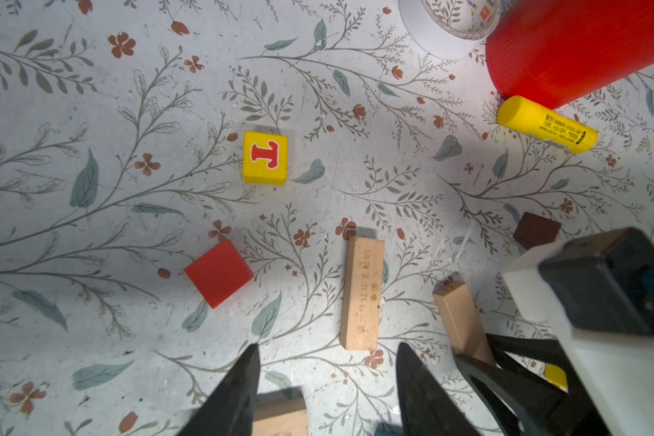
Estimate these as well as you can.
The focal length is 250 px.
Input: Does a rightward nudge carry the tape roll toward the centre or away from the centre of the image? Format: JSON
Output: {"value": "away from the centre"}
Input: If this photo were flipped left to right, would the red cube located at x=219, y=273 appear to the right or left of the tape roll? Format: JSON
Output: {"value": "right"}
Input: When swapping the yellow printed tube and the red cube located at x=219, y=273, which object travels toward the right of the frame: the red cube located at x=219, y=273 or the yellow printed tube? Format: JSON
Output: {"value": "the red cube"}
Input: Would a small leftward shift of the gripper, as seen by the wrist camera, take it toward or away from the yellow printed tube? Format: JSON
Output: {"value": "away from"}
Input: If a point cloud filter discards everything nearer than a cutoff distance, which of the red cube located at x=219, y=273 or the tape roll could survive while the other is cut? Format: JSON
Output: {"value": "the tape roll"}
